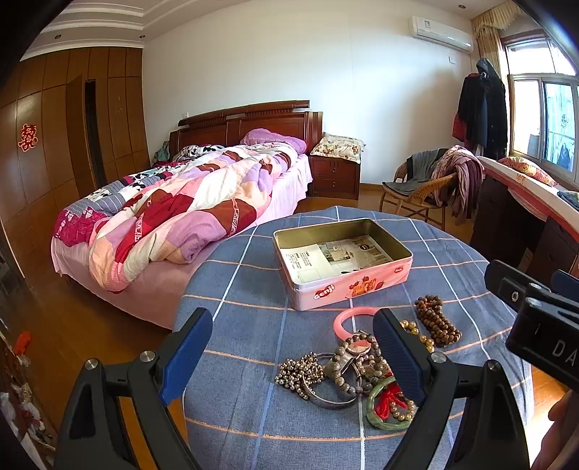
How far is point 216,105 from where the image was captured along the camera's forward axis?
2.320 meters

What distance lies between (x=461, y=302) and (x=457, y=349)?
9.7 centimetres

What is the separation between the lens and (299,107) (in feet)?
6.890

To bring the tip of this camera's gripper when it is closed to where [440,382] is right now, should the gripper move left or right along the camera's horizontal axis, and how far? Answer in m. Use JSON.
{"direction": "right", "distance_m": 0.049}

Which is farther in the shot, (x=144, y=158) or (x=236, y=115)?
(x=144, y=158)

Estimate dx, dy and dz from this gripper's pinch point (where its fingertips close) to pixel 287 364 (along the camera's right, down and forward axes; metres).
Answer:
(-0.004, 0.087, 0.081)

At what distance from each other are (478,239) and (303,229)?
1.706 m

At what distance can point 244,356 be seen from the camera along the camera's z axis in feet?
0.750

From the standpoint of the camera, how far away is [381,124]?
6.840 feet

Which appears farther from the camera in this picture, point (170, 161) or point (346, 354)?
point (170, 161)

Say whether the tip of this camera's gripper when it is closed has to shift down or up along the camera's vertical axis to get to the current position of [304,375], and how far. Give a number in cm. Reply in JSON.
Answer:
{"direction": "down", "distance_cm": 9.4}

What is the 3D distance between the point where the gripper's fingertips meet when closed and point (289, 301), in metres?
0.185

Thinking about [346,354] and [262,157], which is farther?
[262,157]

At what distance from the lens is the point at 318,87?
2.017 m

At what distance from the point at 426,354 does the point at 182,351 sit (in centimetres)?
9.5

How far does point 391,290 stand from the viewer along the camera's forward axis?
1.034ft

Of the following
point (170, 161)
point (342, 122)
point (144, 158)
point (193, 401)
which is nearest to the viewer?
point (193, 401)

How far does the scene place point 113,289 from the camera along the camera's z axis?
2.168 ft

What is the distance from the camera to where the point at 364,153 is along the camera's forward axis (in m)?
2.313

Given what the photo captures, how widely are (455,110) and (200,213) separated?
9.518 feet

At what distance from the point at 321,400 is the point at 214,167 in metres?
1.398

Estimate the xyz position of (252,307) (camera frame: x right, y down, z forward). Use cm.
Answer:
(-5.5, 8.1, 29.9)

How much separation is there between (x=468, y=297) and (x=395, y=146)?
246.6 cm

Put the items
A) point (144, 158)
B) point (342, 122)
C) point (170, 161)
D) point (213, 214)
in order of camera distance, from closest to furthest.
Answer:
point (213, 214), point (342, 122), point (170, 161), point (144, 158)

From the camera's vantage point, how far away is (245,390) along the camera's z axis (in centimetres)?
19.0

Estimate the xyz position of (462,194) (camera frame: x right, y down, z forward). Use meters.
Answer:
(0.925, -0.297, 0.923)

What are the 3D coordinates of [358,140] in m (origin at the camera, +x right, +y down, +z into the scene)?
(0.720, -1.187, 2.147)
